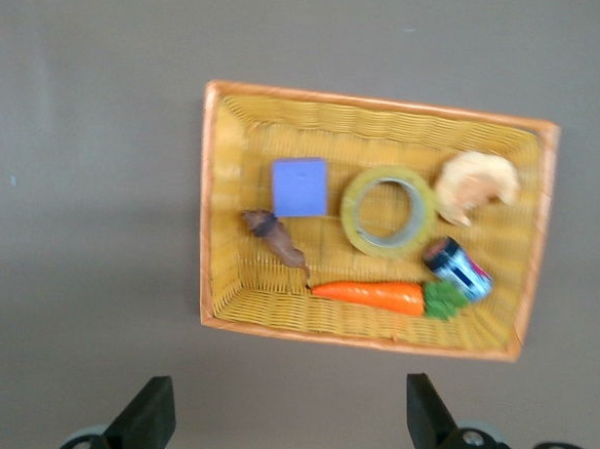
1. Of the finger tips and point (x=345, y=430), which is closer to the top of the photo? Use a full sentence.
The finger tips are closer to the top edge than point (x=345, y=430).
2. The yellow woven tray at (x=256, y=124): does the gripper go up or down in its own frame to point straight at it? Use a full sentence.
In the tool frame, the vertical direction toward the yellow woven tray at (x=256, y=124) is up.
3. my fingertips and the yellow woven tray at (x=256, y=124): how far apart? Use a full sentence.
The gap from the gripper tips to the yellow woven tray at (x=256, y=124) is around 38.8 cm.
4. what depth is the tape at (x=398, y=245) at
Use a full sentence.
From the viewpoint of this photo, the tape at (x=398, y=245) is 49.5 cm away.
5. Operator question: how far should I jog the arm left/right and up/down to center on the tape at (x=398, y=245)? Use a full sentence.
The lateral and vertical move bringing the gripper in line with the tape at (x=398, y=245) is 11.5 cm right and 1.0 cm up.
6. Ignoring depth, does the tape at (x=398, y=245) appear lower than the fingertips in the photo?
No.
